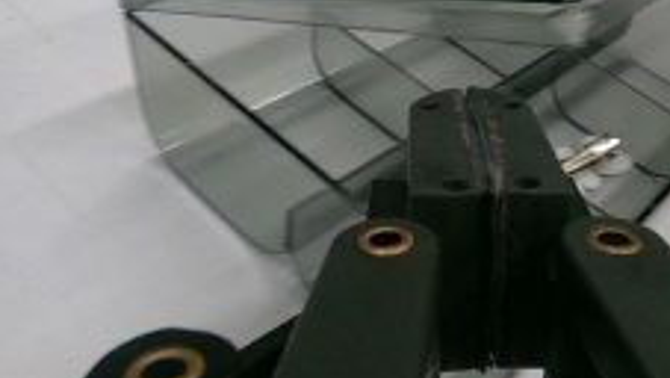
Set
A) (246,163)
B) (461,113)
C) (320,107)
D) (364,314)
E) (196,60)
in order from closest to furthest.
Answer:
(364,314)
(461,113)
(246,163)
(196,60)
(320,107)

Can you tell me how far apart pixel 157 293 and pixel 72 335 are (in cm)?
2.0

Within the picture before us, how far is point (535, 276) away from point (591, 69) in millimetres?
187

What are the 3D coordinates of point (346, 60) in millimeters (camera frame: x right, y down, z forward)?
(5, -45, 229)

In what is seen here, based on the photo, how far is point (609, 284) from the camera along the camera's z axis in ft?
0.222

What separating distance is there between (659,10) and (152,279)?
20.7cm

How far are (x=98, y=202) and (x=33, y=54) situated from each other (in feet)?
0.221

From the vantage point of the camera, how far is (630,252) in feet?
0.239

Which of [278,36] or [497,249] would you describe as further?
[278,36]

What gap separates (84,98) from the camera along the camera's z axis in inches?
8.11

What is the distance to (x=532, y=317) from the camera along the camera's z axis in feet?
0.281

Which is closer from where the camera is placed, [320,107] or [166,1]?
[166,1]

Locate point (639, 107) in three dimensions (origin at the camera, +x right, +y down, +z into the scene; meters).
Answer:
(0.118, -0.032, 0.235)

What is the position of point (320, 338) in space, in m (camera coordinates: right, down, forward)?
(-0.001, 0.015, 0.063)

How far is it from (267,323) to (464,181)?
0.087 metres

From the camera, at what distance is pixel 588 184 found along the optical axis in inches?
7.90

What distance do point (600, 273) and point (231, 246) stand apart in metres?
0.119

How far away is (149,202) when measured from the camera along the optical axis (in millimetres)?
181

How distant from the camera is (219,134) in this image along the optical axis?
0.156m

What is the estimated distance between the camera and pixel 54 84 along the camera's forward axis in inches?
8.22

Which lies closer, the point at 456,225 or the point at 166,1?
the point at 456,225

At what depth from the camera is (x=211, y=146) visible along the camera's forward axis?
163 millimetres

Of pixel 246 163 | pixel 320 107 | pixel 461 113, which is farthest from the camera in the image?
pixel 320 107
